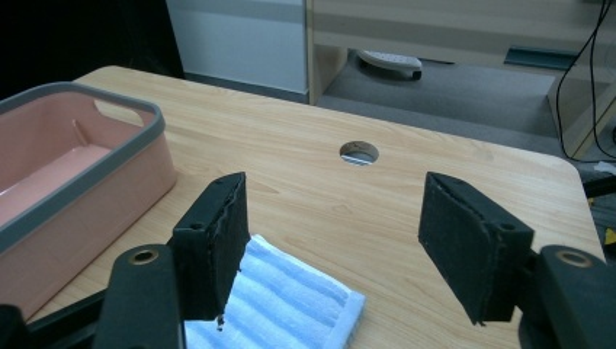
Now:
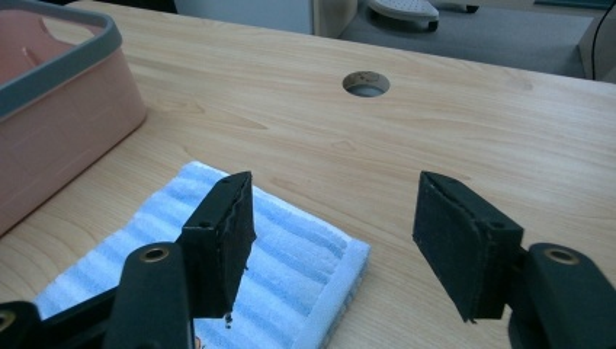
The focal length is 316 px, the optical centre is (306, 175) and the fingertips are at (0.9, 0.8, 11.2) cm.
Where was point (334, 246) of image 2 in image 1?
[339, 297]
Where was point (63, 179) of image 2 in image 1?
[112, 237]
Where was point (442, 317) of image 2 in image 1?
out of view
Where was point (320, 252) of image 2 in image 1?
[327, 301]
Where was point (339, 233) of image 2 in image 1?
[342, 286]
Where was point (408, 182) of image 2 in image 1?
[395, 241]
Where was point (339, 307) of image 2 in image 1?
[343, 345]
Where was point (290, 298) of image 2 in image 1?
[306, 338]
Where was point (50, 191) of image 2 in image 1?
[101, 247]
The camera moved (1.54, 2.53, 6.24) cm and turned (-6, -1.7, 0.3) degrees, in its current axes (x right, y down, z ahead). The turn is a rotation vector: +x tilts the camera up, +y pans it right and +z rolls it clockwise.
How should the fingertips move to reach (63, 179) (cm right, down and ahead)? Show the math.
In image 1: (112, 237)
Lens distortion: small
With the camera's turn undone = (112, 237) rotated by (6, 1.7, -0.3) degrees = (128, 203)
Parallax in x = 128 - 63 = 65 px
Pixels from centre = 128 - 306 = -178 px
Depth = (focal length × move right - pixels from centre × move ahead) / parallax = (316 × 1.54 - (-178) × 6.24) / 65 = (486.64 - (-1110.72)) / 65 = 1597.36 / 65 = 24.6 cm
Right of the camera ≈ -19.2 cm
Down from the camera ≈ 0.3 cm
Offset = (right, down, depth) - fingertips = (-19.2, 0.3, 24.6) - (0.9, 0.8, 11.2) = (-20.1, -0.5, 13.4) cm
Between the fingers? no
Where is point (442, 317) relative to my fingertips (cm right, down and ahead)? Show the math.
In image 1: out of view, so can't triangulate
Depth ≈ 17.3 cm
Right of the camera = (x - centre x) × depth / focal length = (442 - 306) × 17.3 / 316 = 7.4 cm
Down from the camera = (y - centre y) × depth / focal length = (317 - 175) × 17.3 / 316 = 7.8 cm
Offset = (right, down, depth) - fingertips = (7.4, 7.8, 17.3) - (0.9, 0.8, 11.2) = (6.5, 7.0, 6.1) cm
Between the fingers? no
